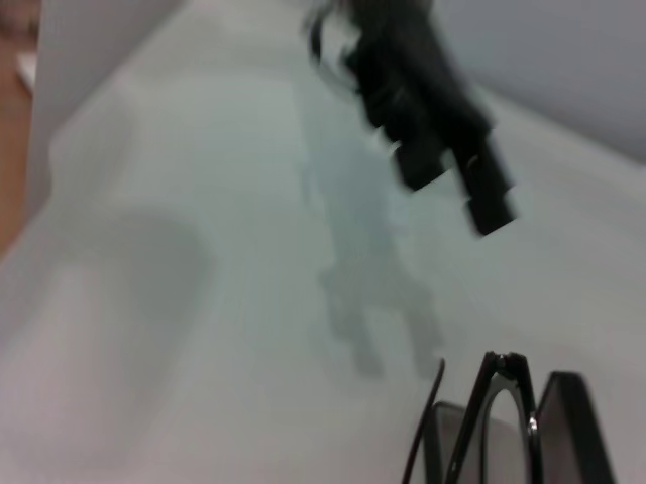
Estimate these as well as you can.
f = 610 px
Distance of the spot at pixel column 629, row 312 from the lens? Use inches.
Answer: 21.9 inches.
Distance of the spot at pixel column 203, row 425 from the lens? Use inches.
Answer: 15.7 inches.
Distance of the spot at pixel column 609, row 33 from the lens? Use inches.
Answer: 25.8 inches.
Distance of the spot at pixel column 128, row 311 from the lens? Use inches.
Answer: 17.3 inches.
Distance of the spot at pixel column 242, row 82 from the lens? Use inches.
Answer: 23.5 inches.
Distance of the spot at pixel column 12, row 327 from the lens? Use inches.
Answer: 16.3 inches.
